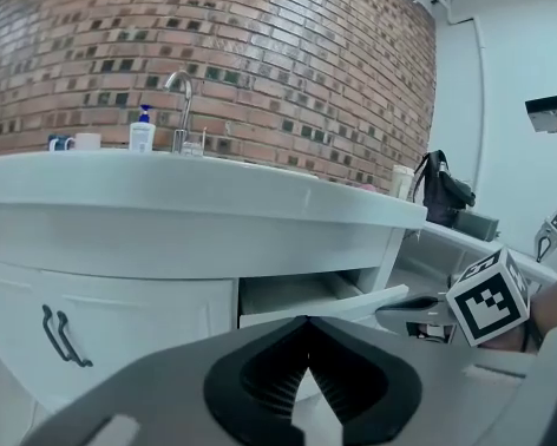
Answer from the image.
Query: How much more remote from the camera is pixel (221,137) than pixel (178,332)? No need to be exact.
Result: 36 cm
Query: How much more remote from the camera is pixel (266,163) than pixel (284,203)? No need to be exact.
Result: 49 cm
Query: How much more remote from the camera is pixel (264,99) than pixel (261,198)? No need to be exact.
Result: 42 cm
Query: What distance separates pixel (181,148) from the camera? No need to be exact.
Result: 50 cm
